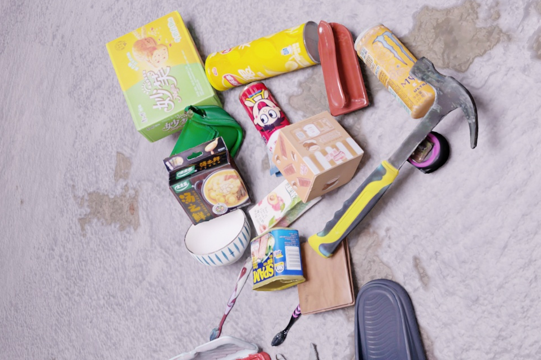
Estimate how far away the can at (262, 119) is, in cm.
88.2
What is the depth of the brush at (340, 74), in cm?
79.5
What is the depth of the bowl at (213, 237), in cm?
91.3
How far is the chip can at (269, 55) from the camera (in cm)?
88.5
